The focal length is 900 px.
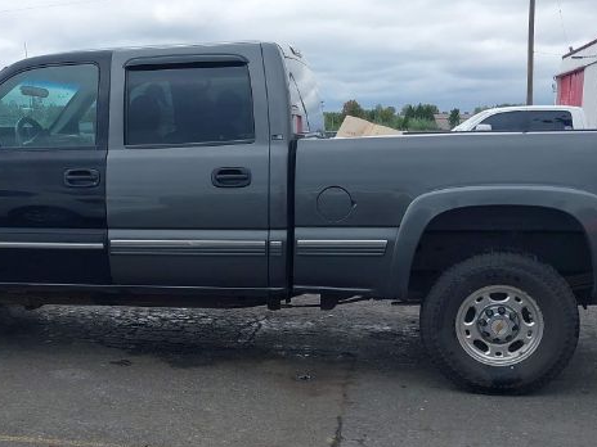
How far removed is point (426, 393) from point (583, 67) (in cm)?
4960

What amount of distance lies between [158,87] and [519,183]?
226cm

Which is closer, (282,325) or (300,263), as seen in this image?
(300,263)

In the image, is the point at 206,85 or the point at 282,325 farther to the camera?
the point at 282,325

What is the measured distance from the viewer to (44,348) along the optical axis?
6.34 metres

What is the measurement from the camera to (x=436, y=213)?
17.3 ft

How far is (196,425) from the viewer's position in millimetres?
4789

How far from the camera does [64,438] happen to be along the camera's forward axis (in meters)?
4.53

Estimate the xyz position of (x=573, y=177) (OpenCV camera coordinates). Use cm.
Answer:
(153, -25, 524)

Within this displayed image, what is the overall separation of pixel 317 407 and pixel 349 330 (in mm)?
1989

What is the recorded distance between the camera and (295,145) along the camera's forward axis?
549 cm

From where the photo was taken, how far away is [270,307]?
19.0ft

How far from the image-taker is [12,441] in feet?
14.7

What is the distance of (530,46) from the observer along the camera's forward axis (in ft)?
114

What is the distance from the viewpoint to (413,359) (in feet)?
20.7

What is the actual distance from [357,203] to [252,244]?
67 cm

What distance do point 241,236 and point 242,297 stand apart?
1.48 feet

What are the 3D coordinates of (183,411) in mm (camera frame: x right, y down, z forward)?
(-652, 1071, 5012)

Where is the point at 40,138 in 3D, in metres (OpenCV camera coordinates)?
(-1.68, -0.56, 5.72)

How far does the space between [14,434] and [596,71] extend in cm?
4799

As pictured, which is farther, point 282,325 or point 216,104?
point 282,325
